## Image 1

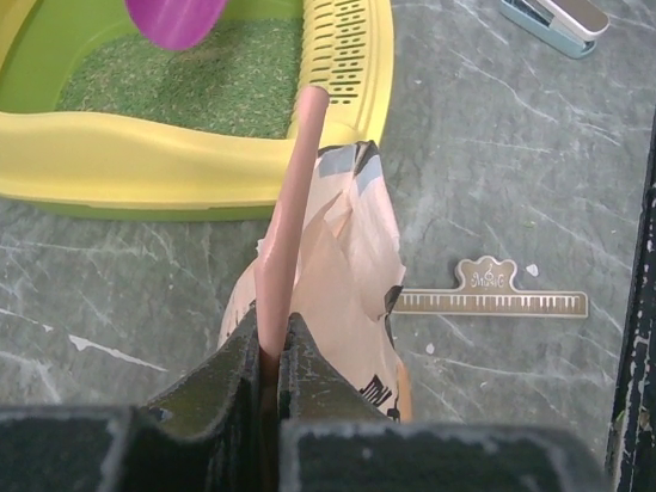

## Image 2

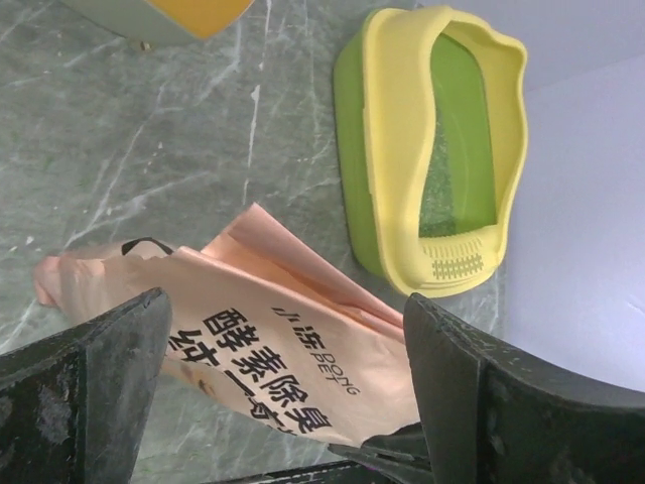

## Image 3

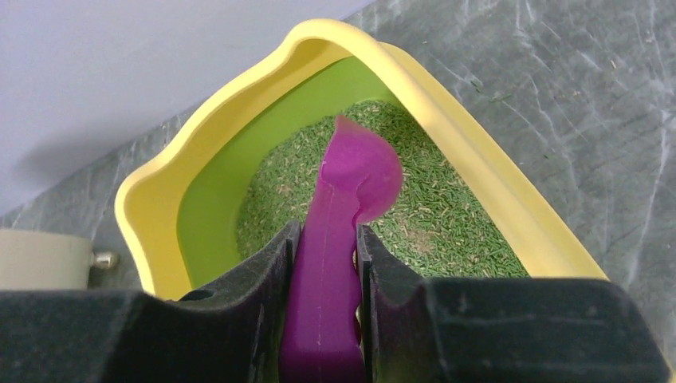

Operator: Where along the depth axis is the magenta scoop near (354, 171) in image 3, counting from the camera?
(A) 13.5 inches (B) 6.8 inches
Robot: B
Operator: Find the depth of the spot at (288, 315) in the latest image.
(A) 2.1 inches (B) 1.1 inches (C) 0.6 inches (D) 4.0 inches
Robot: D
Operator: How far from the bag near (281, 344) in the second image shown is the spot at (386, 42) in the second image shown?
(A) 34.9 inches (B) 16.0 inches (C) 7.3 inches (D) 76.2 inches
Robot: B
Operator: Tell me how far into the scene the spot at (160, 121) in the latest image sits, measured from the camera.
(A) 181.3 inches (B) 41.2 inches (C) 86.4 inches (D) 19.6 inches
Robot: D
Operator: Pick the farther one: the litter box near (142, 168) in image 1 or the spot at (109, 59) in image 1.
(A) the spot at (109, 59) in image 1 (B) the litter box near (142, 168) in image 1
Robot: A
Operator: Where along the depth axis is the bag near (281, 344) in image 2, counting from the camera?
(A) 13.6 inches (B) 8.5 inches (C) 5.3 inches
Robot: B
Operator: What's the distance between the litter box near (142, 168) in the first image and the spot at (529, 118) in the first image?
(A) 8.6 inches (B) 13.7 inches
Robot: B
